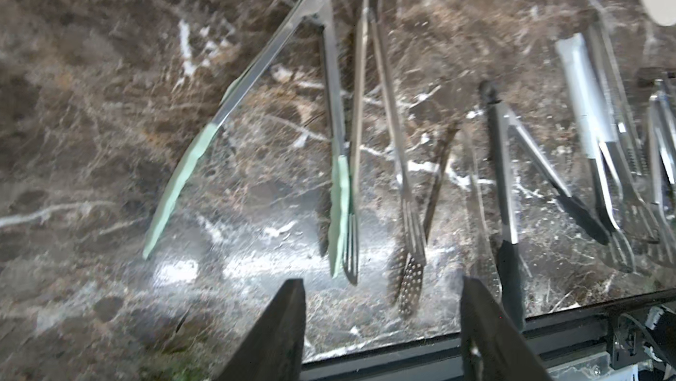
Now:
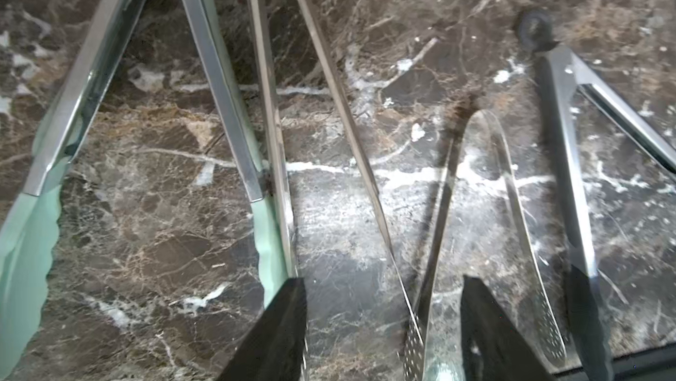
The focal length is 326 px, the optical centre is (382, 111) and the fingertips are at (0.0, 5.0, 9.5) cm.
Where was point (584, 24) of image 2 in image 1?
[512, 94]
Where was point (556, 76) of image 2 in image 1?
[499, 118]
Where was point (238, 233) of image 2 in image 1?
[311, 185]
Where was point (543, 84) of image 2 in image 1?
[492, 122]
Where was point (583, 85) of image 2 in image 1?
[512, 126]
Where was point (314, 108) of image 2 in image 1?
[370, 111]
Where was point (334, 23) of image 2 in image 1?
[390, 65]
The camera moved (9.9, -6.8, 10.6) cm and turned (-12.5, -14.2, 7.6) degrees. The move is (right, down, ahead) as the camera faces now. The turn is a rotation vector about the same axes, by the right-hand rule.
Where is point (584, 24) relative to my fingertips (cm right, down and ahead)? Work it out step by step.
Same point in image 1: (512, 94)
Lens distortion: small, but non-square pixels can throw off triangulation
Depth by eye ~ 20.8 cm
Right of the camera ~ 12.9 cm
Down from the camera ~ -5.2 cm
Offset = (right, down, depth) - fingertips = (12.9, -5.2, 20.8) - (0.0, 5.0, 9.5) = (12.9, -10.2, 11.3) cm
Would closing now pinch that exact spot? no
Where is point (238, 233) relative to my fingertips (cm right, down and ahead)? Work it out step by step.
Same point in image 1: (311, 185)
Lens distortion: small
Without the rotation = (311, 185) rotated by (12.5, 14.2, -7.6) degrees = (399, 115)
Disparity in x = 399 - 238 = 161 px
Pixels from centre = 399 - 382 = 17 px
Depth = (focal length * move right - pixels from centre * move ahead) / disparity = (326 * 9.9 - 17 * 10.6) / 161 = (3227.4 - 180.2) / 161 = 3047.2 / 161 = 18.9 cm
Right of the camera ~ -8.3 cm
Down from the camera ~ 6.6 cm
Offset = (right, down, depth) - fingertips = (-8.3, 6.6, 18.9) - (0.0, 5.0, 9.5) = (-8.3, 1.6, 9.4) cm
Would closing now pinch that exact spot? no
